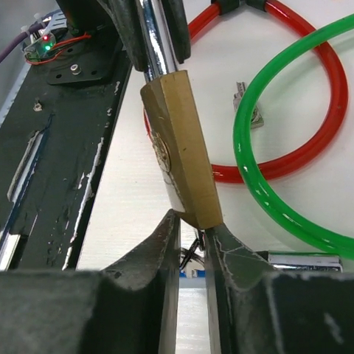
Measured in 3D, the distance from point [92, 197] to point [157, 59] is 17 centimeters.
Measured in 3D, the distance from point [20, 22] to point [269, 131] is 37 centimeters.
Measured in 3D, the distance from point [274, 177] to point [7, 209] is 21 centimeters.
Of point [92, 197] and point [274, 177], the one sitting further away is point [92, 197].
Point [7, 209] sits 26 centimeters from the camera.
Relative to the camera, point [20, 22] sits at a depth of 43 centimeters.
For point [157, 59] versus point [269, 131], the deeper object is point [269, 131].
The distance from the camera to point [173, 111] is 10 centimeters.
